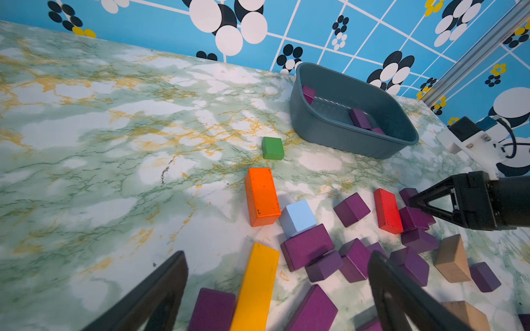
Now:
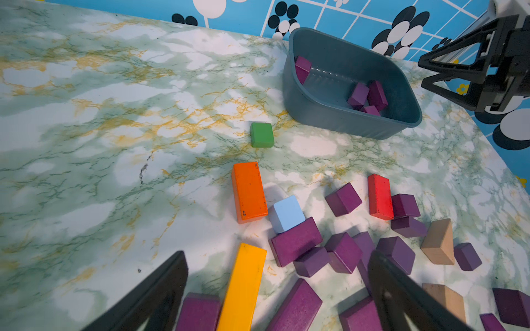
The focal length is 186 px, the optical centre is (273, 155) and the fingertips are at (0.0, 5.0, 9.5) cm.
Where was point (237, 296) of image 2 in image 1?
[250, 296]
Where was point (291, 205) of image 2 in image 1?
[303, 208]
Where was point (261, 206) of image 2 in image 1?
[274, 207]
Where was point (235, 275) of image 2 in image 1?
[249, 275]
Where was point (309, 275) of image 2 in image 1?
[323, 278]
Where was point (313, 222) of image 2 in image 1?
[324, 229]
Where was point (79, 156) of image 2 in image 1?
[109, 156]
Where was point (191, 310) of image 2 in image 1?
[207, 305]
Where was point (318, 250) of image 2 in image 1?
[330, 254]
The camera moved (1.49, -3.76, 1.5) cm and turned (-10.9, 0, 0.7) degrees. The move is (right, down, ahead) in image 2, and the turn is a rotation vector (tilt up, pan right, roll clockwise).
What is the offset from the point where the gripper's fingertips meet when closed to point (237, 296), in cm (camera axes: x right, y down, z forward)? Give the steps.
In image 1: (250, 296)
Lens distortion: small
With the camera's turn undone = (250, 296) rotated by (10.9, 0, -0.7) degrees = (254, 247)
Disparity in y = 247 − 296 = -49 px
Pixels from centre = 247 − 155 = 92 px
Depth = (focal length × move down − pixels from centre × move ahead) ÷ disparity = (186 × (-3.76) − 92 × 1.5) ÷ (-49) = (-699.36 − 138) ÷ (-49) = -837.36 ÷ (-49) = 17.1 cm
Right of the camera ≈ -3.4 cm
Down from the camera ≈ 12.3 cm
From the fingertips = (right, down, depth) − fingertips = (-3.4, 12.3, 17.1) − (0.0, 5.0, 9.5) = (-3.4, 7.3, 7.6) cm
Would the fingertips close on that exact spot? no
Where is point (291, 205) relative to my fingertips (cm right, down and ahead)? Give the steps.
In image 1: (303, 208)
Lens distortion: small
With the camera's turn undone = (303, 208) rotated by (10.9, 0, -0.7) degrees = (302, 171)
Disparity in y = 171 − 205 = -34 px
Pixels from centre = 171 − 155 = 16 px
Depth = (focal length × move down − pixels from centre × move ahead) ÷ disparity = (186 × (-3.76) − 16 × 1.5) ÷ (-34) = (-699.36 − 24) ÷ (-34) = -723.36 ÷ (-34) = 21.3 cm
Right of the camera ≈ 2.1 cm
Down from the camera ≈ 5.4 cm
From the fingertips = (right, down, depth) − fingertips = (2.1, 5.4, 21.3) − (0.0, 5.0, 9.5) = (2.1, 0.4, 11.8) cm
Would the fingertips close on that exact spot? no
